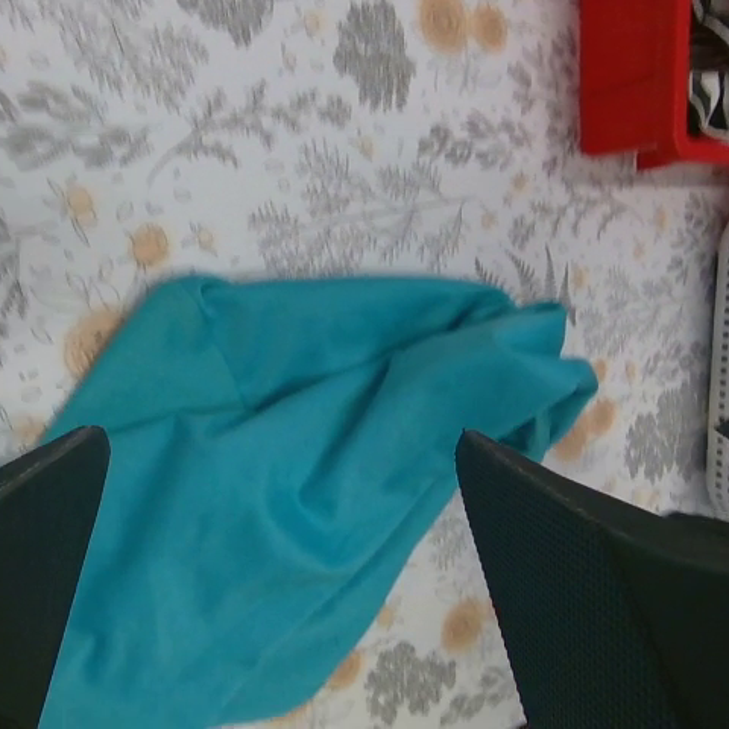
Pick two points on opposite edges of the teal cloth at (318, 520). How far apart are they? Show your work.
True span ≈ 24.4 cm
Endpoints: (317, 689), (320, 282)
Span in pixels = √((320 - 317)² + (689 - 282)²) = 407 px
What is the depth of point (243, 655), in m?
0.33
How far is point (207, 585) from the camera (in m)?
0.31
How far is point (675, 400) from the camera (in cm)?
53.9
